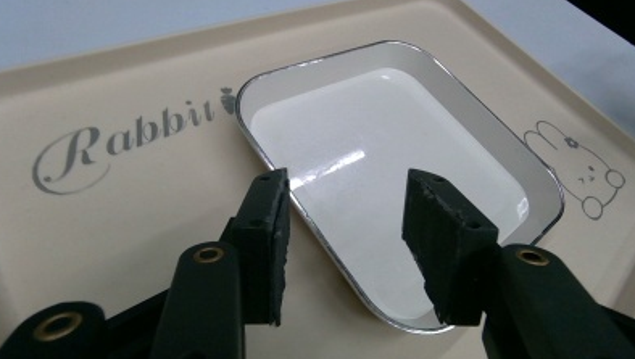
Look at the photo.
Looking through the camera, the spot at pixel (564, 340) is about 4.9 cm away.
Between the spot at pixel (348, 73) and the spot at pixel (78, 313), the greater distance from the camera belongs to the spot at pixel (348, 73).
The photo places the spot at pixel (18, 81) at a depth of 16.5 cm.
